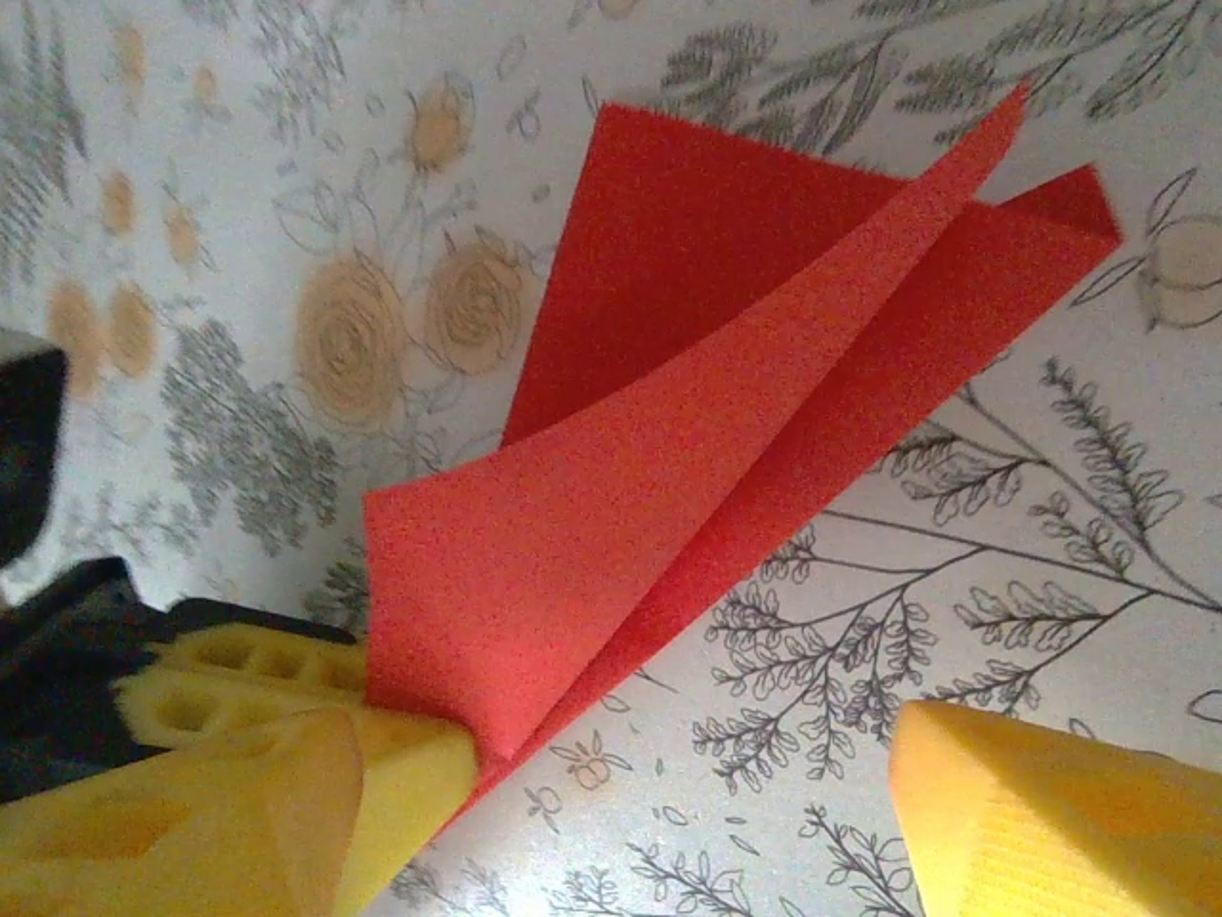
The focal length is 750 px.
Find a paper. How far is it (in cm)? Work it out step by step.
Location: (669, 335)
Edge pixels: (562, 245), (804, 521)
Span in the image = √((804 - 562)² + (521 - 245)²) = 367 px
Physical span ≈ 6.7 cm
Distance = focal length · physical span / span in the image = 750 · 6.7 / 367 = 13.7 cm
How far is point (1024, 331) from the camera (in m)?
0.102
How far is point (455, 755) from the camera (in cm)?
14.1
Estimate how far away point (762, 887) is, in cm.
13.3
